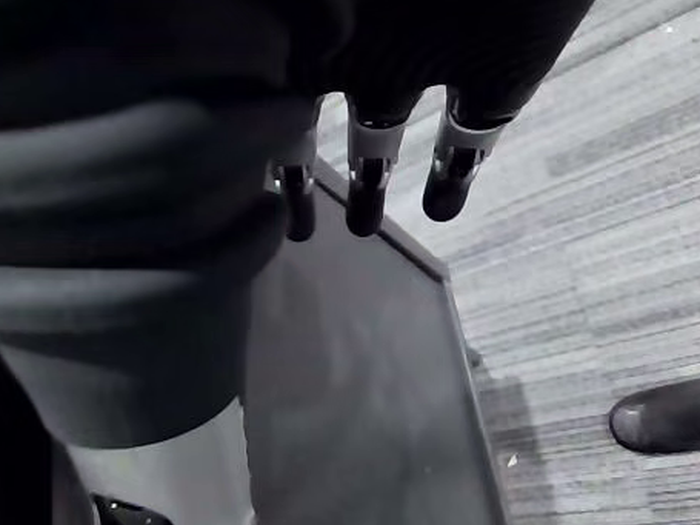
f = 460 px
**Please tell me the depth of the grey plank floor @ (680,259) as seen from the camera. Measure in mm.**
606 millimetres

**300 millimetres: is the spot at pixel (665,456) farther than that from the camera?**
Yes

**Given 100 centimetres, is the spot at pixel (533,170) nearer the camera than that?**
Yes

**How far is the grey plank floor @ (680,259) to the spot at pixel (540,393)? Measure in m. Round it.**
0.23 metres

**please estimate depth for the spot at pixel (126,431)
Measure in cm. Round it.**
6 centimetres

